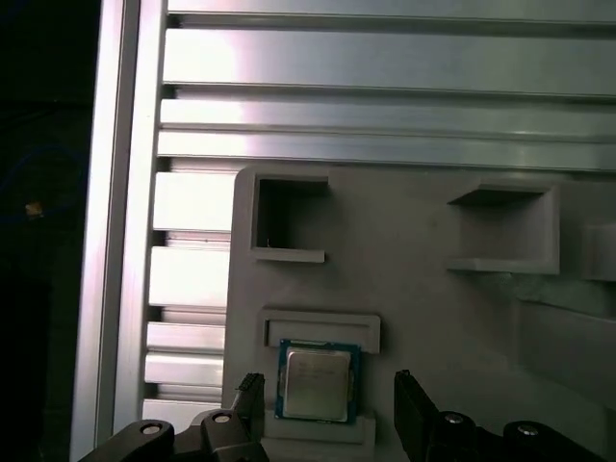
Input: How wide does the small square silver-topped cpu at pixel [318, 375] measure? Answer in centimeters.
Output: 2.9 centimeters
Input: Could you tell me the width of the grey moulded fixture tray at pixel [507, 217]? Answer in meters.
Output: 0.046 meters
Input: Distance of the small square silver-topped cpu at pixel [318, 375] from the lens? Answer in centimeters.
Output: 17.5 centimeters
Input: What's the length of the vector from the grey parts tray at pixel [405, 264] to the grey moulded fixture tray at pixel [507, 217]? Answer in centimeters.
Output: 5.3 centimeters
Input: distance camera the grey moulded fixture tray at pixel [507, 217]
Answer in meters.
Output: 0.179 meters
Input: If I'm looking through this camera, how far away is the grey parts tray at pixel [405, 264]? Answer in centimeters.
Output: 19.0 centimeters
